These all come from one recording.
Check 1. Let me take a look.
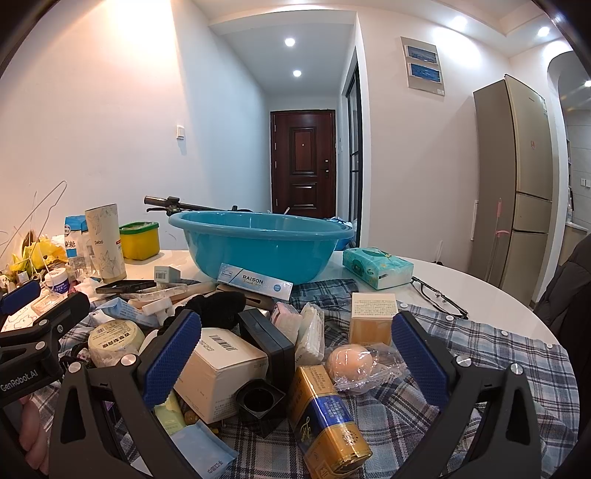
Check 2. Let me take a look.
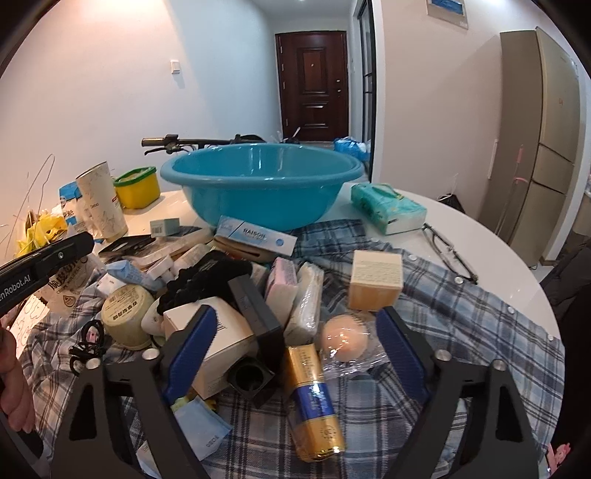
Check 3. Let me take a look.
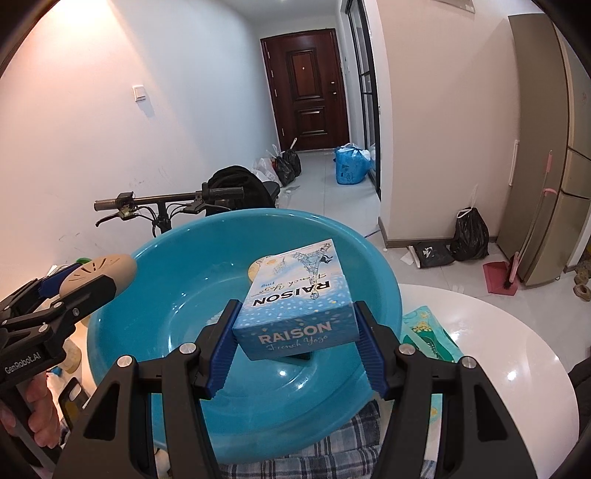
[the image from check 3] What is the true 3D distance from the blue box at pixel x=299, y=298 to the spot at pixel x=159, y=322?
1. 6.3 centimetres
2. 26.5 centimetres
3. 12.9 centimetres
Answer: 2
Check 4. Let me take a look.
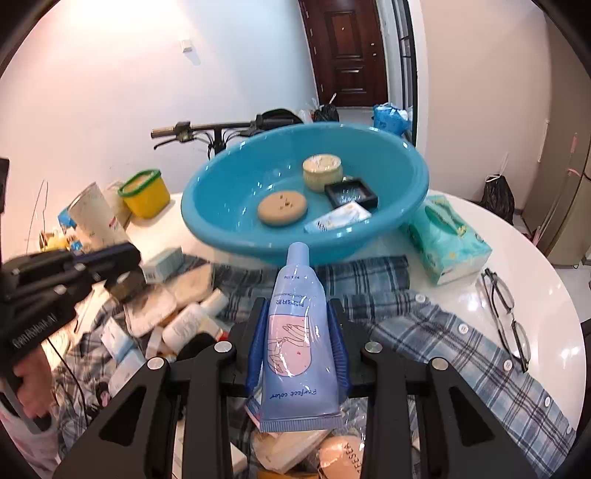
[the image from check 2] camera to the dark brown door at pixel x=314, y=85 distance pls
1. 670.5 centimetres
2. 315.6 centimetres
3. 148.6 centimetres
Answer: 2
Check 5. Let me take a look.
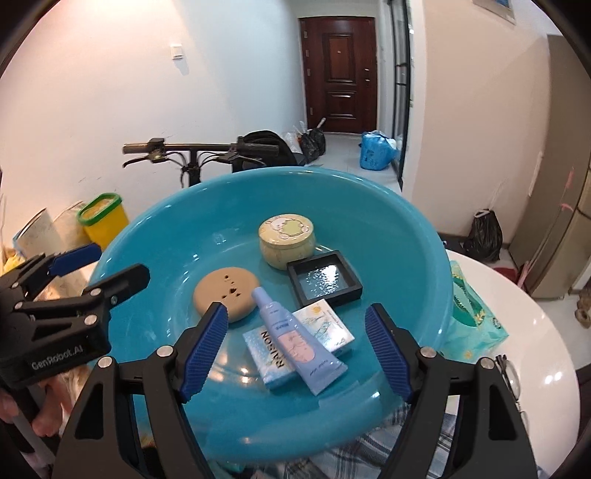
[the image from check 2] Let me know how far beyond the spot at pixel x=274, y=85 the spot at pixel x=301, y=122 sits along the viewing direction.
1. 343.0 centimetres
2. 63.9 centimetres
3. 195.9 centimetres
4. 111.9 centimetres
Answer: 2
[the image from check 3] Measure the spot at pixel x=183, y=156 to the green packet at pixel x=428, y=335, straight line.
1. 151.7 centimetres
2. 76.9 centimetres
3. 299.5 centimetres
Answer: 1
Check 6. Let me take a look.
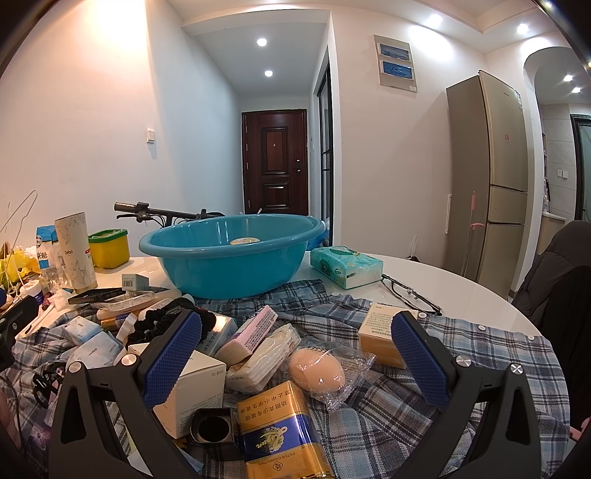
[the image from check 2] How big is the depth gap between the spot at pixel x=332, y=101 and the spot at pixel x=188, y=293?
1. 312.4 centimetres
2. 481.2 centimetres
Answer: 1
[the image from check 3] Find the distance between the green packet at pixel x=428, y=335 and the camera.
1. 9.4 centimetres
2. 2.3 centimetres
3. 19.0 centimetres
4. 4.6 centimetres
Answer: 3
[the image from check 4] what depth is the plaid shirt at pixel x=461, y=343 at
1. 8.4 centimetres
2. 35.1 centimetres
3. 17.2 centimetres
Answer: 3
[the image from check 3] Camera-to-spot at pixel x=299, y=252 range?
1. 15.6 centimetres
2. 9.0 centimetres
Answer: 1
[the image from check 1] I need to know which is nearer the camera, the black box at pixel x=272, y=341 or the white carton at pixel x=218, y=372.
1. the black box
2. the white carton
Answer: 2
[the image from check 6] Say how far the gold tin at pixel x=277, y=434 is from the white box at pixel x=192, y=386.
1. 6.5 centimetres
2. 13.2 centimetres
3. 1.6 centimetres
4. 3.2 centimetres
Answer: 1
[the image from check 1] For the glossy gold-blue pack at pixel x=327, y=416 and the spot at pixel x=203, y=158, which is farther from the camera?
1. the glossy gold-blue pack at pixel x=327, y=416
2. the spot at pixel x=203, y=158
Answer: 2
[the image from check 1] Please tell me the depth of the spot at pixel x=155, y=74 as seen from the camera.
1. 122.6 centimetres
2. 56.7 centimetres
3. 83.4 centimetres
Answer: 3
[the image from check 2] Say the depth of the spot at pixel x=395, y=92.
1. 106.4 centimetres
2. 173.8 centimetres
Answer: 1
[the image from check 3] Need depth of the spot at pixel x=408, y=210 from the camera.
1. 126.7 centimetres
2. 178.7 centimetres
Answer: 1
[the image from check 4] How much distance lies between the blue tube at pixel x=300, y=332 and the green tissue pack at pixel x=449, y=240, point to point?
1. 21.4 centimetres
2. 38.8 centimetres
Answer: 1
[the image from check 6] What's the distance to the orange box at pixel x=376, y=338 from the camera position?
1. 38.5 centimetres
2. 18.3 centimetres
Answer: 2
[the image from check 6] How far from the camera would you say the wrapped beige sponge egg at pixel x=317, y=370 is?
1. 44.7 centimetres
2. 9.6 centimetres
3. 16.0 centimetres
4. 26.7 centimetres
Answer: 3
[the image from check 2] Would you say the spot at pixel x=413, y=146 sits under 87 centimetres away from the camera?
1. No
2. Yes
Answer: 1
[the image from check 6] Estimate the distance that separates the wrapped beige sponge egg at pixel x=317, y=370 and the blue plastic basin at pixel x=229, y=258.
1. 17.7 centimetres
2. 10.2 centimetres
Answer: 1
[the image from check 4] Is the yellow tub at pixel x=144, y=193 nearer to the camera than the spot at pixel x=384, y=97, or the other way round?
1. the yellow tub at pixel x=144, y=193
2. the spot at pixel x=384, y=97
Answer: 1
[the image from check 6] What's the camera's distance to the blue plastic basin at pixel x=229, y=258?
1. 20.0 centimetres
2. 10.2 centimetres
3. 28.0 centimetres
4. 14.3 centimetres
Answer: 3
